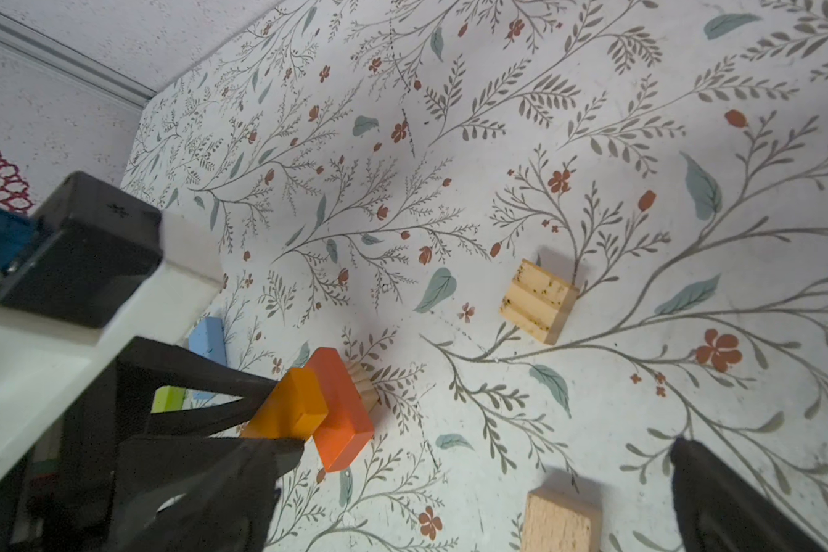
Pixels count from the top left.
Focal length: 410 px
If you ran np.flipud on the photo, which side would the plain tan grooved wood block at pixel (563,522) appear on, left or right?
right
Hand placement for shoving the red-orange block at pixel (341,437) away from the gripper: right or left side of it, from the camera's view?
right
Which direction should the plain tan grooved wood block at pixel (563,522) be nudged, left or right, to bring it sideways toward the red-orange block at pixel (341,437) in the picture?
left
